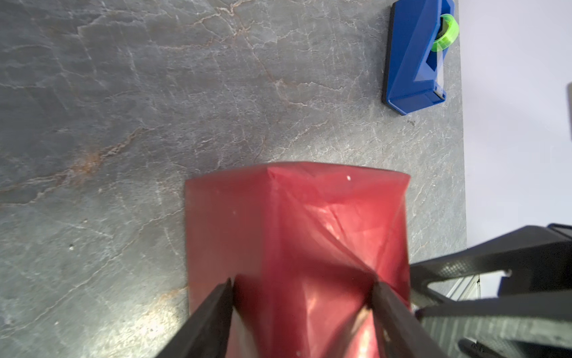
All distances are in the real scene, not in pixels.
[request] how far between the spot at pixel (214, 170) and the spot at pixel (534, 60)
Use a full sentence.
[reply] As the crow flies, the spot at pixel (214, 170) to the spot at pixel (534, 60) is 0.679 meters.
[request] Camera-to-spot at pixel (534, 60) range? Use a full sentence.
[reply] From the viewpoint of this photo, the spot at pixel (534, 60) is 0.445 meters away.
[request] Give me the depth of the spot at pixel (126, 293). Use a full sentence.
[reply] The camera sees the spot at pixel (126, 293) at a depth of 0.160 meters.
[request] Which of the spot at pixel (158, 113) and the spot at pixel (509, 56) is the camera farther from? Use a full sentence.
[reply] As for the spot at pixel (158, 113) and the spot at pixel (509, 56), the farther away is the spot at pixel (509, 56).
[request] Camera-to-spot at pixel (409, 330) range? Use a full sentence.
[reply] The camera is separated from the spot at pixel (409, 330) by 0.068 meters.
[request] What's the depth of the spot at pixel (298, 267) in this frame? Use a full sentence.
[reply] Measured from the camera, the spot at pixel (298, 267) is 0.081 meters away.
